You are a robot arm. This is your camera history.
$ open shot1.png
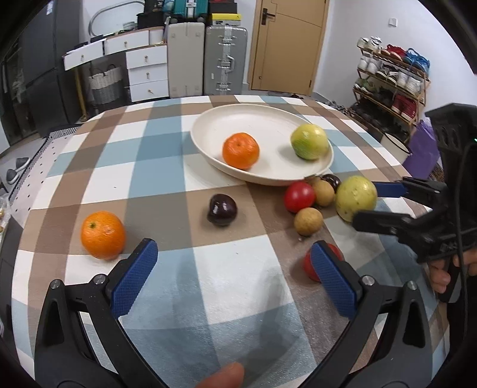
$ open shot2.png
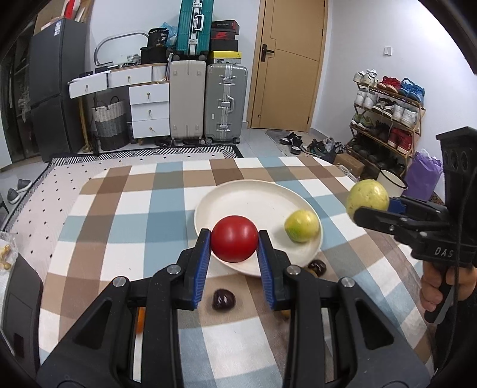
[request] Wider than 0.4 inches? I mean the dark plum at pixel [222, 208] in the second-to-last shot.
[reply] yes
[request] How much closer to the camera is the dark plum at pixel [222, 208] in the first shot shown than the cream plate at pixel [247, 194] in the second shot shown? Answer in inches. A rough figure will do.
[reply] 8 inches
